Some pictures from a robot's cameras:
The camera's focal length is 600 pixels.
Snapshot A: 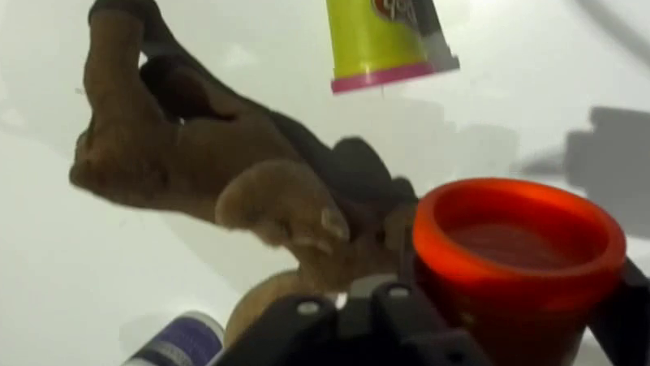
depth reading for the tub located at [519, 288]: 0.123m
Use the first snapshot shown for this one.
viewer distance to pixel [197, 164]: 0.296m
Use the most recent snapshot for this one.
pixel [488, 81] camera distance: 0.288m
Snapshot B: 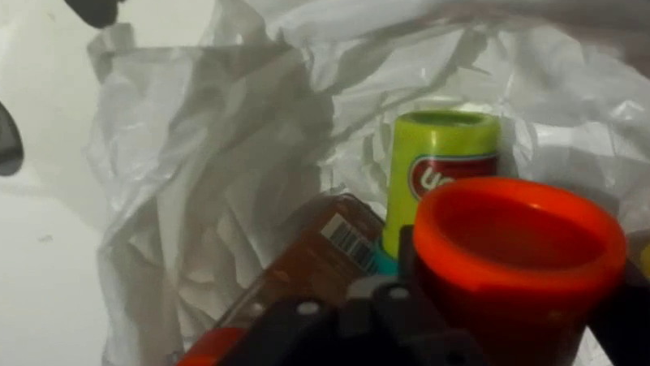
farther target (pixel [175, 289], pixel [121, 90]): pixel [175, 289]
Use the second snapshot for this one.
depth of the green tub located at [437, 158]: 0.192m
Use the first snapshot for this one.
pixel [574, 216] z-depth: 0.156m
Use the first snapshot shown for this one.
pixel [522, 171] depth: 0.297m
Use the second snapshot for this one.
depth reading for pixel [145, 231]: 0.181m
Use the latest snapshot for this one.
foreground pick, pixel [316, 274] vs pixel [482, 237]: pixel [482, 237]
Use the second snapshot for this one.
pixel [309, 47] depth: 0.183m
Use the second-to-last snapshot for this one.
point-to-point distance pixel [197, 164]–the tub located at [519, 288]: 0.203m
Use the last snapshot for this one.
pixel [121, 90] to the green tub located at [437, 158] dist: 0.096m
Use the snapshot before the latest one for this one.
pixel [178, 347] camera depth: 0.394m
